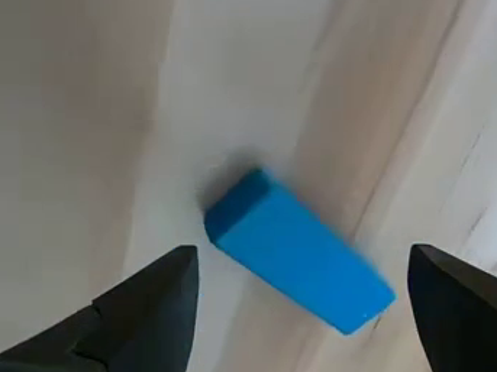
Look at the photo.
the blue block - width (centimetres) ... 2.6
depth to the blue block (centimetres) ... 14.2
